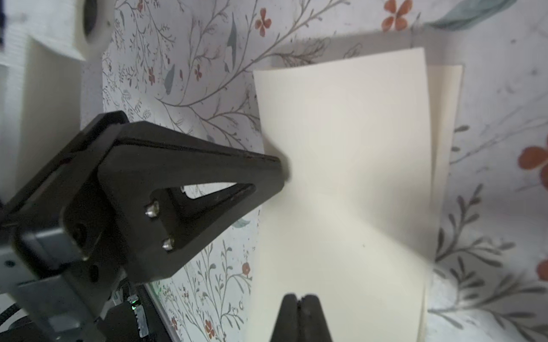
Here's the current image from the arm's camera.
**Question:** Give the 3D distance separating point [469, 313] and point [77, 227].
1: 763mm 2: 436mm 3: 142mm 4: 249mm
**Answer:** 3

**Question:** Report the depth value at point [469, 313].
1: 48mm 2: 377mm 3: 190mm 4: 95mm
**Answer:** 4

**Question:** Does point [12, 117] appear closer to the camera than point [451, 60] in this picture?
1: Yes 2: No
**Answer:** 2

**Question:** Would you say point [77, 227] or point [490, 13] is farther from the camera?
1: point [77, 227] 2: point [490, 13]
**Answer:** 1

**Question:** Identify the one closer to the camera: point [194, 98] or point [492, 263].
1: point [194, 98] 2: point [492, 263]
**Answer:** 2

